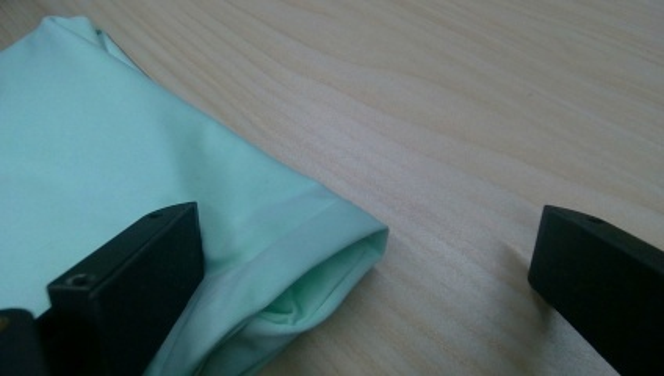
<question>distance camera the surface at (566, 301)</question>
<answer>The depth is 71 mm.</answer>
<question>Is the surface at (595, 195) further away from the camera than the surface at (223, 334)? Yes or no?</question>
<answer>yes</answer>
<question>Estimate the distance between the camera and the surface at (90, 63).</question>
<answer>116 mm, roughly.</answer>
